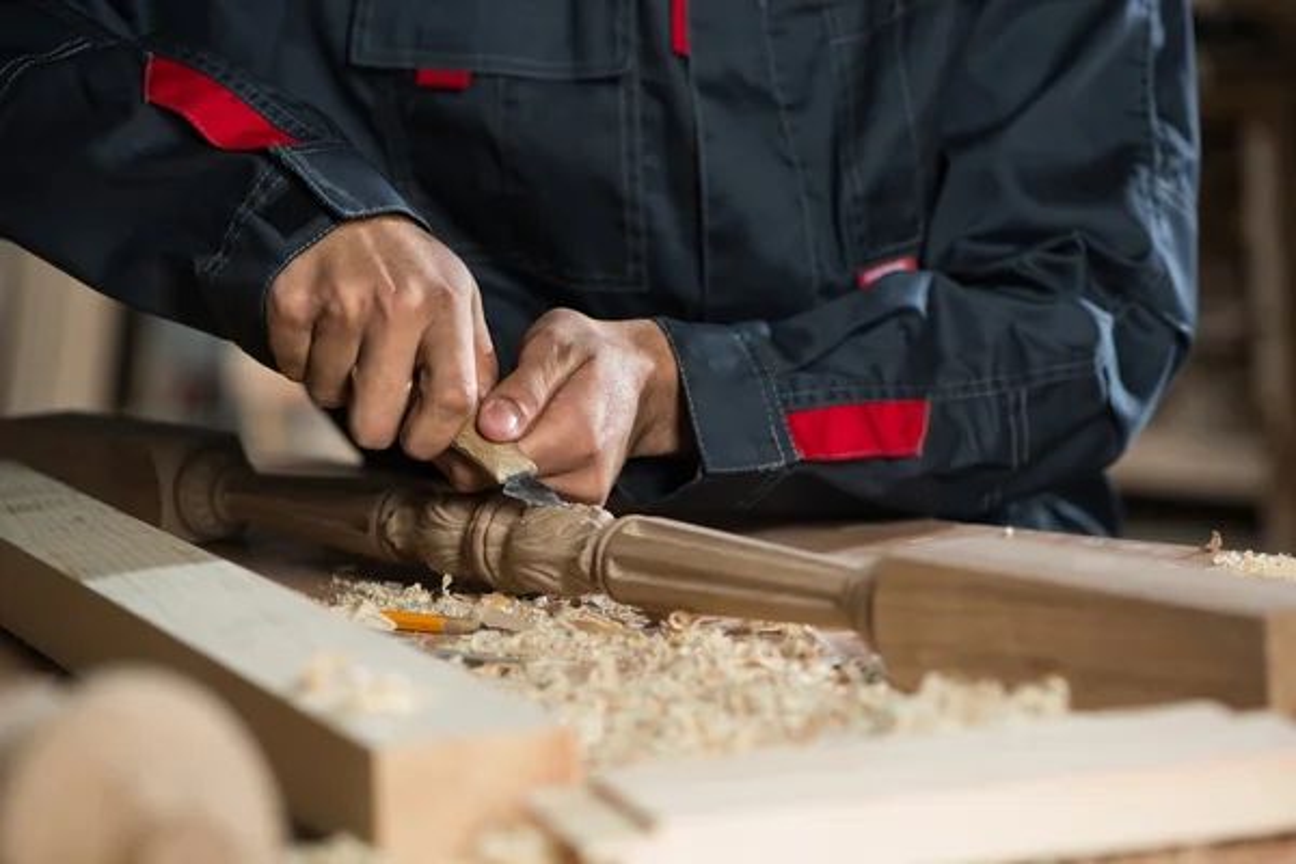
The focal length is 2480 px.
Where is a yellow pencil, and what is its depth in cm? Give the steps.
Pixel: (430, 623)
Edges: (383, 612), (478, 627)
Apparent size = sqrt((478 - 383)**2 + (627 - 612)**2) = 96 px
Real size ~ 4.5 cm
Depth = focal length * real size / apparent size = 2480 * 4.5 / 96 = 116.2 cm
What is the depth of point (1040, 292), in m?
1.53
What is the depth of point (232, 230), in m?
1.32
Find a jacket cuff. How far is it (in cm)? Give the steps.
Pixel: (288, 232)
Edges: (214, 312), (357, 154)
Apparent size = sqrt((357 - 214)**2 + (312 - 154)**2) = 213 px
Real size ~ 11.2 cm
Depth = focal length * real size / apparent size = 2480 * 11.2 / 213 = 130.4 cm
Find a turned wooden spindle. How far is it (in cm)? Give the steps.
Pixel: (633, 560)
Edges: (413, 530), (867, 595)
Apparent size = sqrt((867 - 413)**2 + (595 - 530)**2) = 459 px
Real size ~ 21.0 cm
Depth = focal length * real size / apparent size = 2480 * 21.0 / 459 = 113.5 cm
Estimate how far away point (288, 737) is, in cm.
88.9
